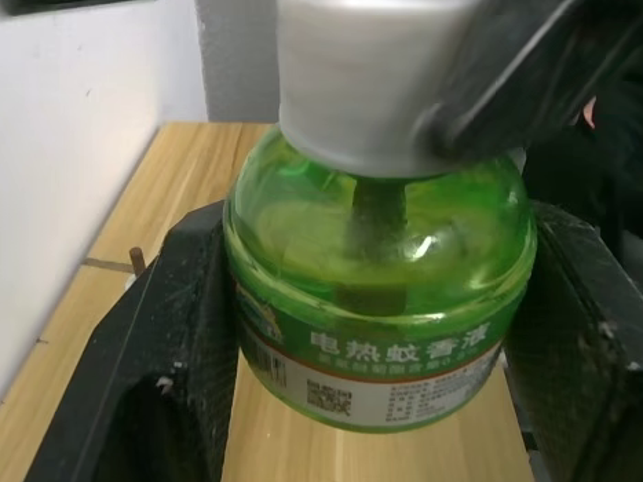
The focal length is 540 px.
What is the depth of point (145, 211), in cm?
45.1
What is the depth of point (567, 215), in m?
0.077
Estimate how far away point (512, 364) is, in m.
0.075
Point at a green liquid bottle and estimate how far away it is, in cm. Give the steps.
Pixel: (377, 283)
Opposite edges: (231, 268), (518, 305)
Apparent size = √((518 - 231)² + (305 - 268)²) = 289 px
True size ≈ 3.6 cm
Depth = focal length × true size / apparent size = 540 × 3.6 / 289 = 6.7 cm
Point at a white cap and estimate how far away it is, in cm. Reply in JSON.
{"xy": [382, 46], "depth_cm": 5.5}
